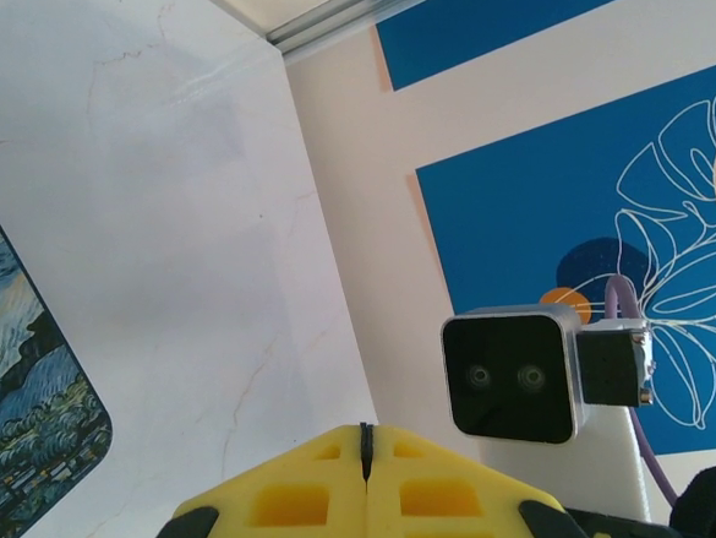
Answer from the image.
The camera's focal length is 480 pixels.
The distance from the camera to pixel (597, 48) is 568 millimeters.
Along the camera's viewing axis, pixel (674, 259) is 545 millimeters out.
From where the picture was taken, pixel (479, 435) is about 163 millimeters away.
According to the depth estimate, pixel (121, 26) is 388 millimeters from the camera.
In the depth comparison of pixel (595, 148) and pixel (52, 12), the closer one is pixel (52, 12).
